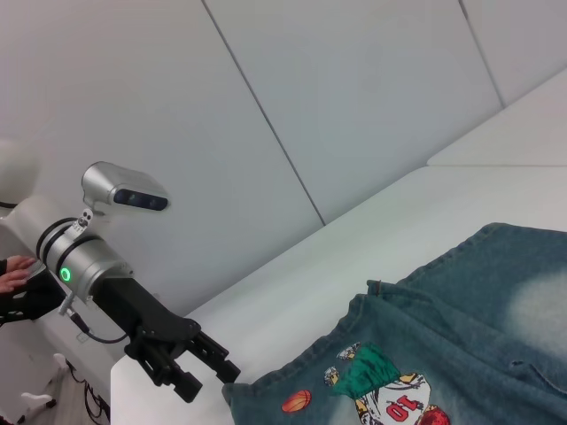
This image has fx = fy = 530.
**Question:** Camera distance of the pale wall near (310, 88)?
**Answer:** The pale wall near (310, 88) sits about 86.0 centimeters away.

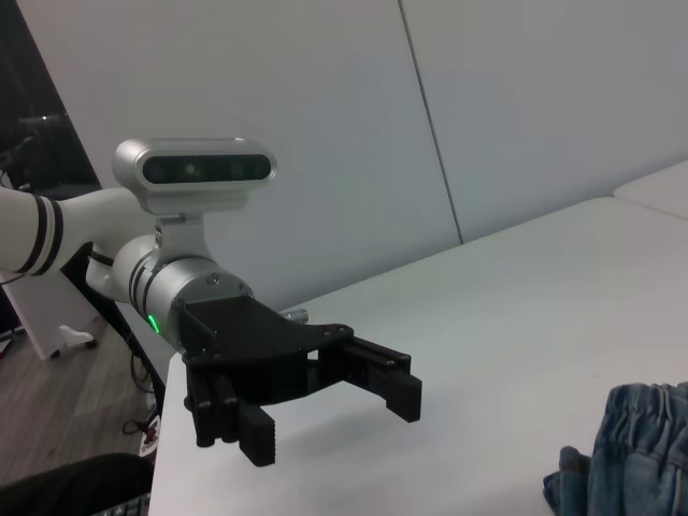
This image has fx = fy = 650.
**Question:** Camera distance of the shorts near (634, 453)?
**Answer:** The shorts near (634, 453) sits about 37.2 centimeters away.

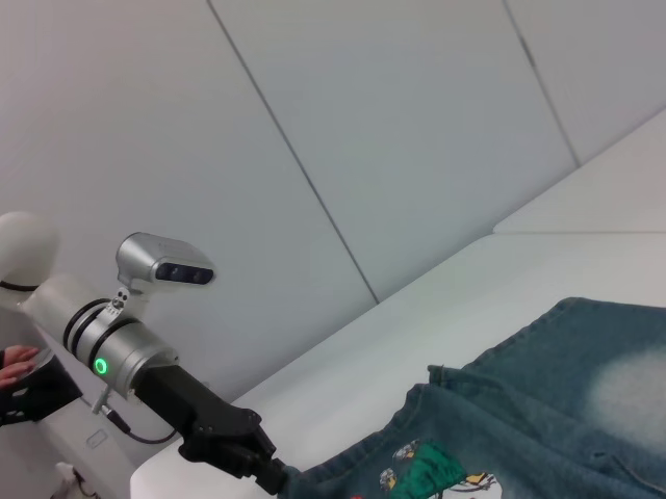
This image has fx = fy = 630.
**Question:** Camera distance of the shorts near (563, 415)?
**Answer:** The shorts near (563, 415) sits about 43.9 centimeters away.

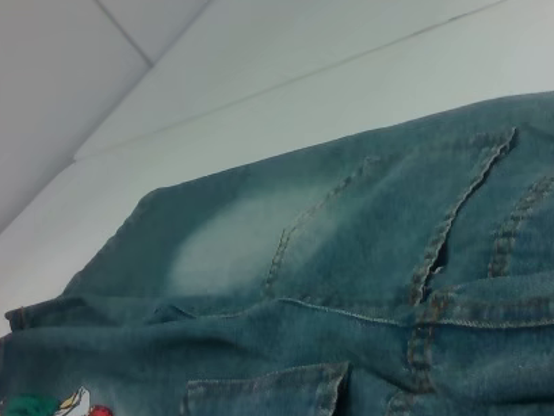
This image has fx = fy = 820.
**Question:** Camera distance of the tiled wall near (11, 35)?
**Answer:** The tiled wall near (11, 35) sits about 100.3 centimeters away.

